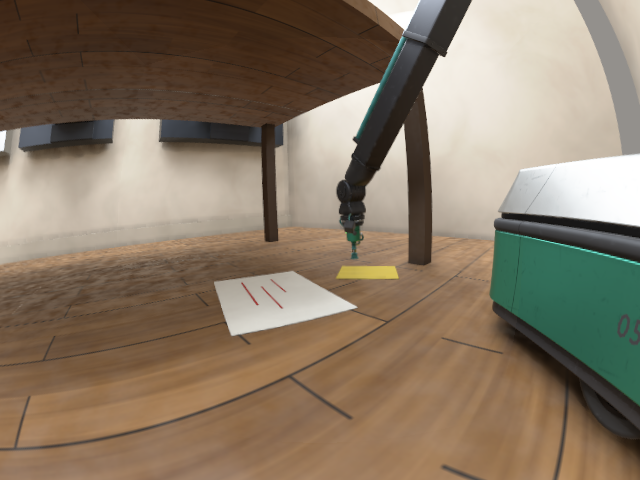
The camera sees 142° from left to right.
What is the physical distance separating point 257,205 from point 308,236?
34.76 inches

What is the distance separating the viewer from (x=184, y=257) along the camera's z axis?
3.477 feet

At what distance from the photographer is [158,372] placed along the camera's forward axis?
10.13 inches

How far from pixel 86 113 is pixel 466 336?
150.4cm

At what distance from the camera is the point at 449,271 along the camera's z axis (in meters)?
0.691

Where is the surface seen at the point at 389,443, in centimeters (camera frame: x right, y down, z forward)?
(5.9, 17.4, 16.7)

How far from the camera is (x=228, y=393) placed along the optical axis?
239 mm

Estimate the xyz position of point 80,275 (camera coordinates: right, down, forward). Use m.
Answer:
(-0.939, 0.139, 0.696)

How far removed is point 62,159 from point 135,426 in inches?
83.17

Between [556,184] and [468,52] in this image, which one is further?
[468,52]

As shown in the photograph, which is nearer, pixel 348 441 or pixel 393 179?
pixel 348 441

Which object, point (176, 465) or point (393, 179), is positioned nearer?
point (176, 465)

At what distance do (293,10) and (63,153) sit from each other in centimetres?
194.1

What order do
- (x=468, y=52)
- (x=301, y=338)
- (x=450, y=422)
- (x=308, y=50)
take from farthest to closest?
1. (x=468, y=52)
2. (x=308, y=50)
3. (x=301, y=338)
4. (x=450, y=422)

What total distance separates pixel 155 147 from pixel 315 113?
140.8 centimetres

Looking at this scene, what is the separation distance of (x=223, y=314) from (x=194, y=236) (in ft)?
5.560

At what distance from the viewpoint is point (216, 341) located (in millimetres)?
355

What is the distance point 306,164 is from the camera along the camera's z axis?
7.593 feet

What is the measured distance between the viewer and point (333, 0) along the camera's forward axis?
1.389ft

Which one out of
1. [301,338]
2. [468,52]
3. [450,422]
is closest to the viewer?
[450,422]

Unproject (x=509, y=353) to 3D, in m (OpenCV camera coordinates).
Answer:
(0.257, 0.154, 0.261)

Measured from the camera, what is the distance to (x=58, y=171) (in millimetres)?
1136

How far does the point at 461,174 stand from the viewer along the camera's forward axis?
1306mm
